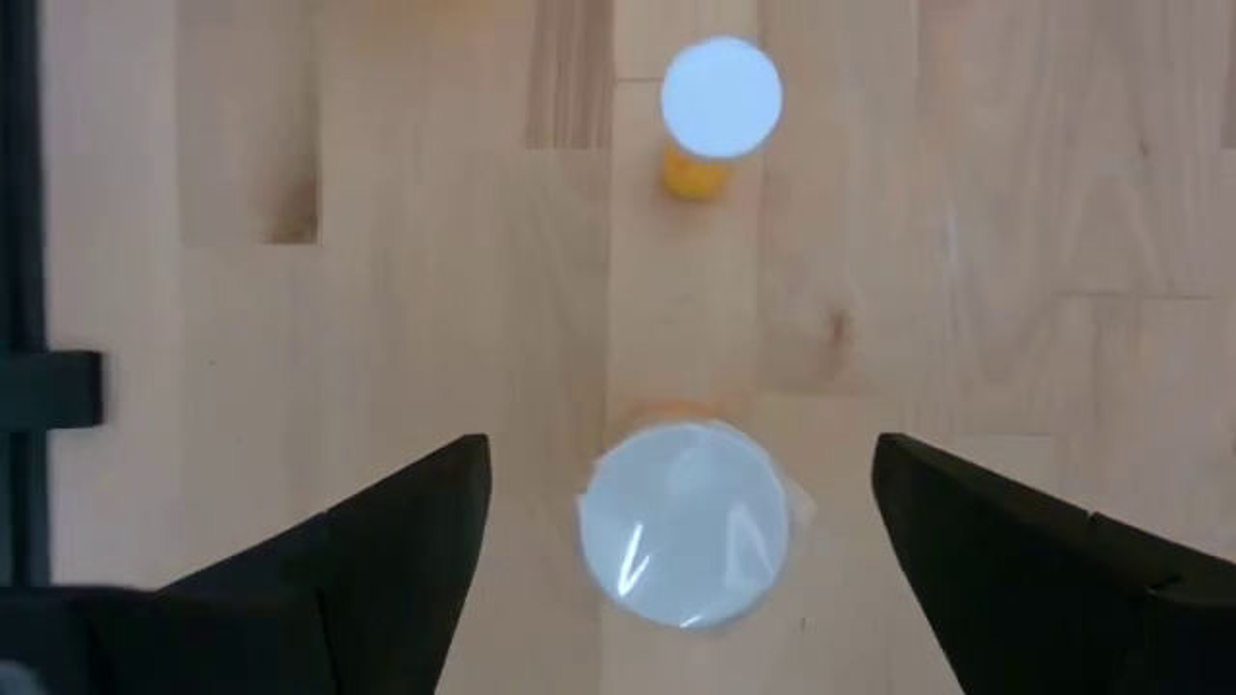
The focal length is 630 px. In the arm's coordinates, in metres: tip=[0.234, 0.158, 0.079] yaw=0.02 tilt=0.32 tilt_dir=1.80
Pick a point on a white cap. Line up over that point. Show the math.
White cap: pixel (723, 80)
Going straight down, the gripper lands at: (677, 429)
Gap right in the image ≈ 0.010 m
Gap up in the image ≈ 0.076 m
Image right, in the arm's axes = (cos(yaw), sin(yaw)) = (cos(0.02), sin(0.02)) = (1.000, 0.020)
Image up, in the arm's axes = (-sin(yaw), cos(yaw)) = (-0.020, 1.000)
Move = gap right × image right + gap up × image up = 0.010 × (1.000, 0.020) + 0.076 × (-0.020, 1.000) = (0.008, 0.076) m
New position = tip + move = (0.234, 0.158) + (0.008, 0.076) = (0.242, 0.234) m
Length of the move = √(0.008² + 0.076²) = 0.076 m
Lined up to begin with (within 0.02 m)? 0.076 ≥ 0.02, so no
